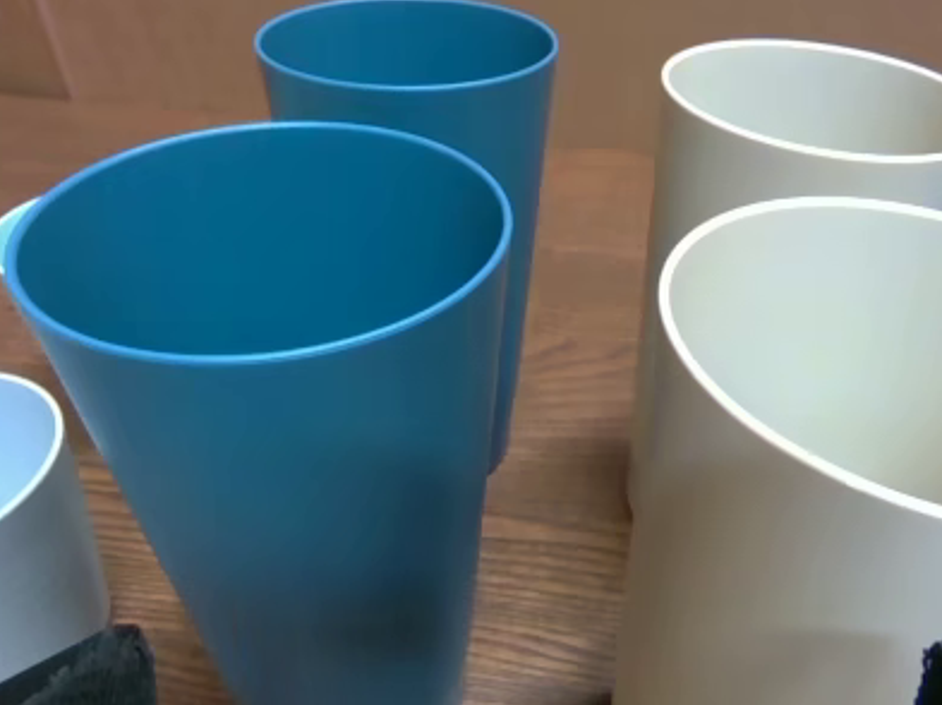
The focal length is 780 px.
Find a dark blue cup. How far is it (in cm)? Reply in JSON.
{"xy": [260, 267], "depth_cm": 18.8}
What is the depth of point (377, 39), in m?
0.265
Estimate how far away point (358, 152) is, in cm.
17.6
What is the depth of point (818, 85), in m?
0.248
